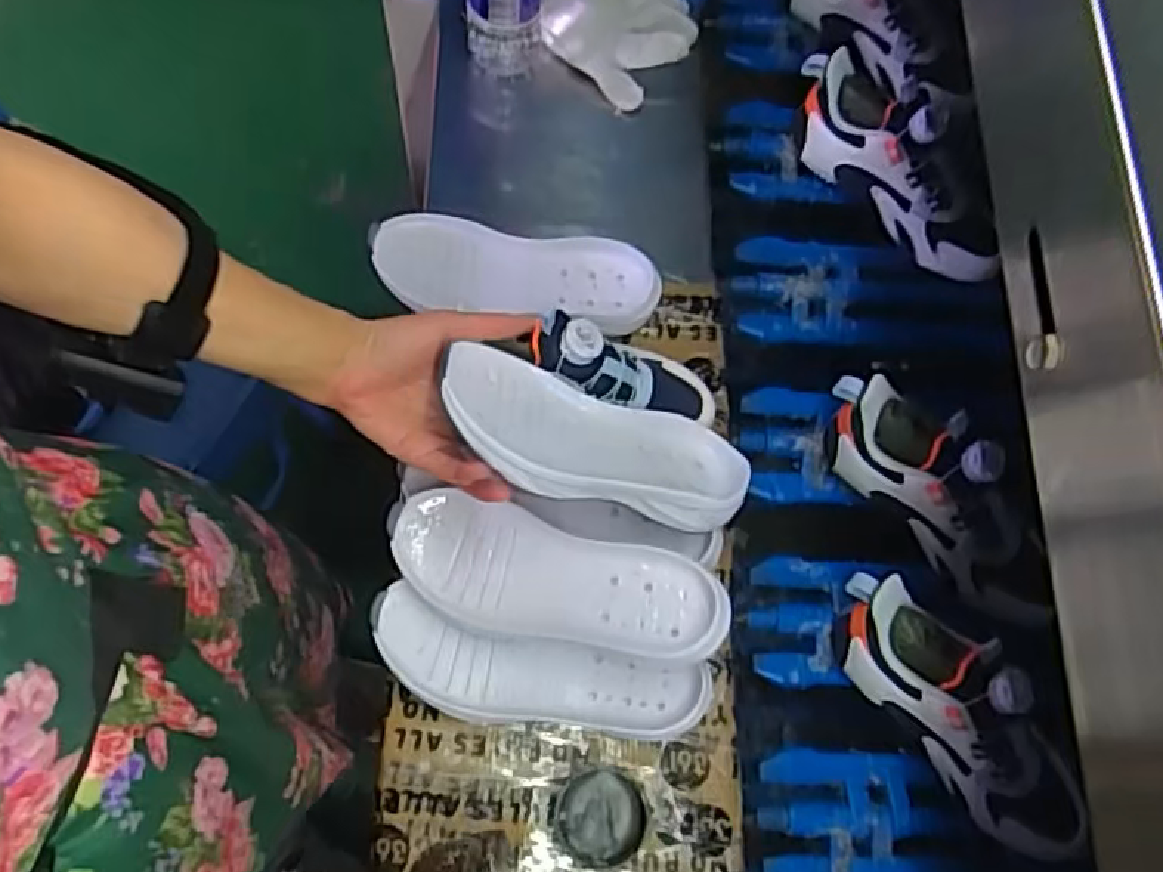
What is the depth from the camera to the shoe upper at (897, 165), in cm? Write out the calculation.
Edge pixels: (805, 97), (999, 262)
Actual span across the view: about 21.0 cm
Span in the image = sqrt((999 - 805)^2 + (262 - 97)^2) = 255 px
Focal length: about 880 px
Distance from the camera = focal length * actual span / span in the image = 880 * 21.0 / 255 = 72.5 cm
